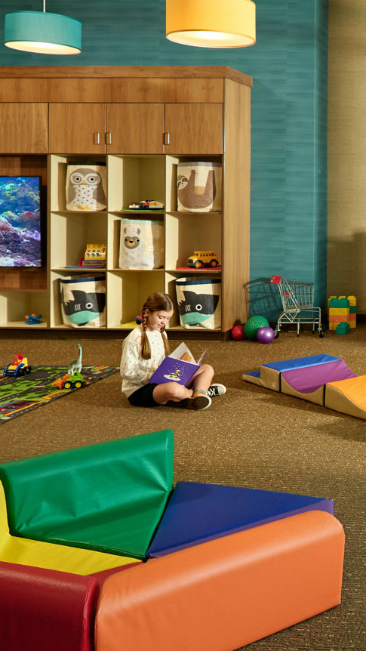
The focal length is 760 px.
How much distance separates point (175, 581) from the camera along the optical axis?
6.24 ft

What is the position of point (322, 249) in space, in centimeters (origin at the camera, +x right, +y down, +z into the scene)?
(169, -92, 920)

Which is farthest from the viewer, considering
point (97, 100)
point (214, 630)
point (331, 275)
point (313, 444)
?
point (331, 275)

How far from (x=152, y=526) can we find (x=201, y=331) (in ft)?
17.5

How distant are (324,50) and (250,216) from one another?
2.21 m

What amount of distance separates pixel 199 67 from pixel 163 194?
4.74 feet

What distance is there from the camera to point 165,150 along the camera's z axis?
7.72m

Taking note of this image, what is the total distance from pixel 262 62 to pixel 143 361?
4869 mm

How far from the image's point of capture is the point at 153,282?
8.53 meters

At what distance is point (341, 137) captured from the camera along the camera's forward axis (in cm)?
926

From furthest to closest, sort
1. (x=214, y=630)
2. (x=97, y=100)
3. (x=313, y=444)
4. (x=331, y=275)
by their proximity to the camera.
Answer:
(x=331, y=275), (x=97, y=100), (x=313, y=444), (x=214, y=630)

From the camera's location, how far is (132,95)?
25.2 ft

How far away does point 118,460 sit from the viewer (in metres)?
2.71

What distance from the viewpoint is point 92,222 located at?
8497 mm

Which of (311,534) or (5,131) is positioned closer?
(311,534)

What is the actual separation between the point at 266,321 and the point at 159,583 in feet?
20.3

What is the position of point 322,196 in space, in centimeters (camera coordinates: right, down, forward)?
(168, -155, 913)

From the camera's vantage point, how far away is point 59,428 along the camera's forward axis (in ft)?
14.6

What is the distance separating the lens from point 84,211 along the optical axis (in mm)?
7814

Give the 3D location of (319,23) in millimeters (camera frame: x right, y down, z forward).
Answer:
(1558, -3445, 8705)

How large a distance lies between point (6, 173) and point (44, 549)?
21.1ft

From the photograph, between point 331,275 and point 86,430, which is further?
point 331,275

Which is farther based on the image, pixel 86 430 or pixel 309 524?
pixel 86 430
